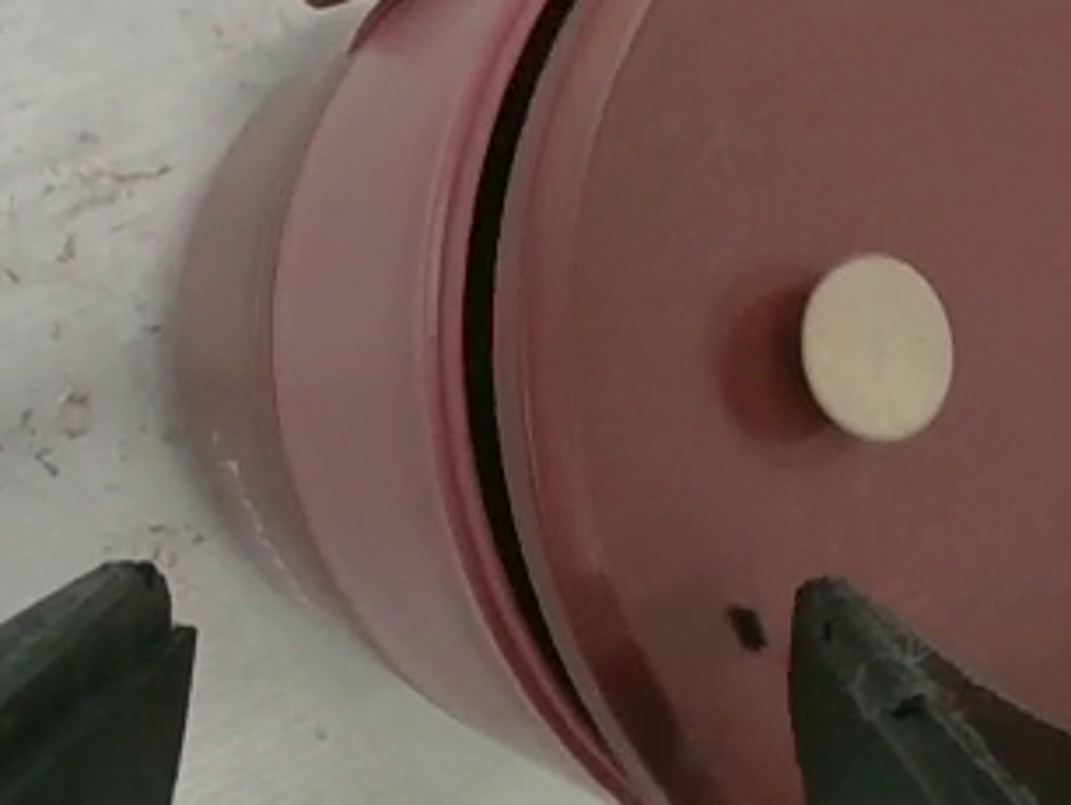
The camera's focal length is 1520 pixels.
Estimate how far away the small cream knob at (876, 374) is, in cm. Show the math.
Actual span ≈ 2.2 cm
Opposite edges: (876, 257), (876, 442)
Apparent span = 442 - 257 = 185 px
Distance from the camera = focal length * actual span / apparent span = 1520 * 2.2 / 185 = 18.1 cm
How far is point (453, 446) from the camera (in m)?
0.162
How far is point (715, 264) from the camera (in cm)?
17.3
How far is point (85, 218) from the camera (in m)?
0.304
